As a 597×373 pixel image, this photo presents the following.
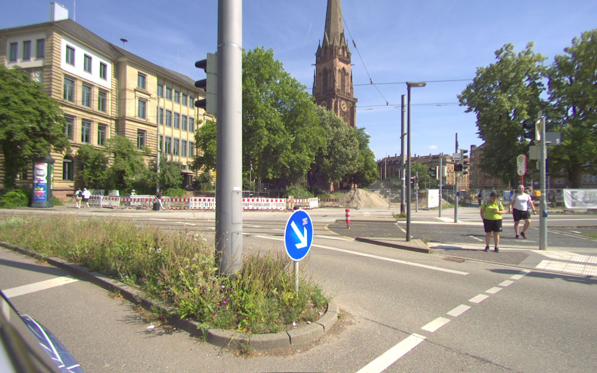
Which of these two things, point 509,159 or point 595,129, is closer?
point 595,129

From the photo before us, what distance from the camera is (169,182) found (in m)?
34.2

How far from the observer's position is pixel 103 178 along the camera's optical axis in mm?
36885

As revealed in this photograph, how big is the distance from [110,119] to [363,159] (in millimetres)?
49928

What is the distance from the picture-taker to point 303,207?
11.9 ft

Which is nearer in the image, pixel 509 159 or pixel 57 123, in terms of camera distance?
pixel 57 123

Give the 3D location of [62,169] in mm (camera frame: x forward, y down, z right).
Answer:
(36112, -1756, -26905)

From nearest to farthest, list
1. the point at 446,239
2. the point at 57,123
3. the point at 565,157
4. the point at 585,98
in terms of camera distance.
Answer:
the point at 446,239 < the point at 57,123 < the point at 565,157 < the point at 585,98

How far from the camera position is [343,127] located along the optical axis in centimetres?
5388

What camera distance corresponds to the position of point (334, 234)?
448 inches

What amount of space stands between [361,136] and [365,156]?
4.87 m

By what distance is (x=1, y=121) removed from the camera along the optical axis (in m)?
25.8

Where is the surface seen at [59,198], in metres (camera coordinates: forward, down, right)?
(35.30, 1.43, -26.64)

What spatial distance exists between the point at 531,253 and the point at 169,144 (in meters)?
51.7

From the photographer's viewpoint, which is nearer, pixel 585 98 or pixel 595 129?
pixel 595 129

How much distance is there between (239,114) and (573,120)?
155ft

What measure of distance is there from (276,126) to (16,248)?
32.6m

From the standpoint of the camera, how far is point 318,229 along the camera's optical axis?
13045mm

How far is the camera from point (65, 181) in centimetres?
3669

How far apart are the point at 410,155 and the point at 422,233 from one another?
4171 millimetres

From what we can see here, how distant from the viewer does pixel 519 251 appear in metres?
7.91

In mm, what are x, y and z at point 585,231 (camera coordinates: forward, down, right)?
(13134, 1874, 12342)

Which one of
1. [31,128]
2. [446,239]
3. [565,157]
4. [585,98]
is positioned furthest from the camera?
[585,98]
